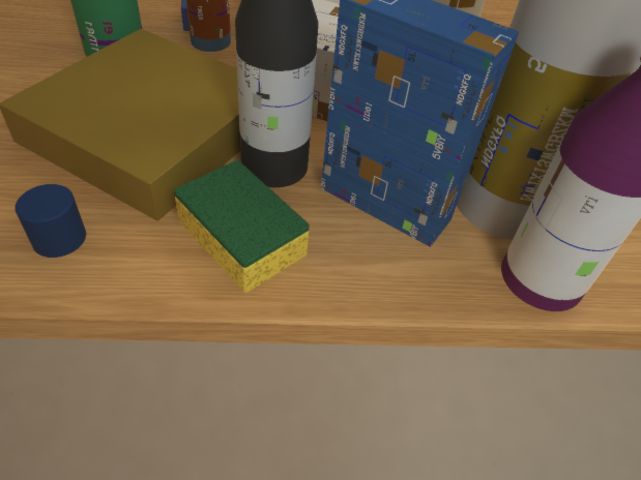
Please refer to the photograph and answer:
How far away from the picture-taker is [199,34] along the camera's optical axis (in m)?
0.594

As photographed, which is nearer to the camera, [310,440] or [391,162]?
[391,162]

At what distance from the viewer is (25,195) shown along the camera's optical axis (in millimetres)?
389

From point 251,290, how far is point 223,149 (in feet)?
0.460

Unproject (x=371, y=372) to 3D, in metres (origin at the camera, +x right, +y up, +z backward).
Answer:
(0.117, -0.306, -1.268)

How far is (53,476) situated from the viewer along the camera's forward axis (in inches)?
42.38

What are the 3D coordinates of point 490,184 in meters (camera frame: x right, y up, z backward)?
(0.133, 0.043, -0.423)

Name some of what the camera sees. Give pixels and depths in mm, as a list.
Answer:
- cylinder [51, 220]: 377 mm
- bottle [605, 176]: 311 mm

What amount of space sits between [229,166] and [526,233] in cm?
23.0

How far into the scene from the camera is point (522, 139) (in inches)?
15.02

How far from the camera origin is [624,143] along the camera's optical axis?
298mm

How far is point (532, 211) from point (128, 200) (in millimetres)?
307

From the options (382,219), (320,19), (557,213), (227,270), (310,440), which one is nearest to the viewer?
(557,213)

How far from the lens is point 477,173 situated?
16.91 inches

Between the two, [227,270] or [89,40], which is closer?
[227,270]

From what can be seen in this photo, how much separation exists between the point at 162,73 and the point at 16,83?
0.166 meters

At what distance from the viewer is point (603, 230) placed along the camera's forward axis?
338 millimetres

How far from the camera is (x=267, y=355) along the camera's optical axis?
4.194 feet
